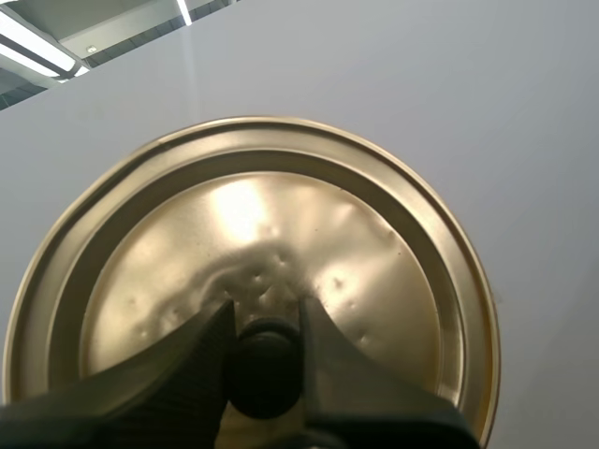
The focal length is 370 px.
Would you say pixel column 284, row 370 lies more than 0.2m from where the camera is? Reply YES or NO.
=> NO
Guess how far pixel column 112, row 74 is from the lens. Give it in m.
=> Approximately 0.381m
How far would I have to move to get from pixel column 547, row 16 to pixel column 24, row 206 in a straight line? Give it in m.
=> Approximately 0.555m
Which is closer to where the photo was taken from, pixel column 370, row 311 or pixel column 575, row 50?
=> Pixel column 370, row 311
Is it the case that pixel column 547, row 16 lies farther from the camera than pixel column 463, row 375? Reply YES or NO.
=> YES
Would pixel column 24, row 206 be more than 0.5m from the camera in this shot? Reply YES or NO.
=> NO
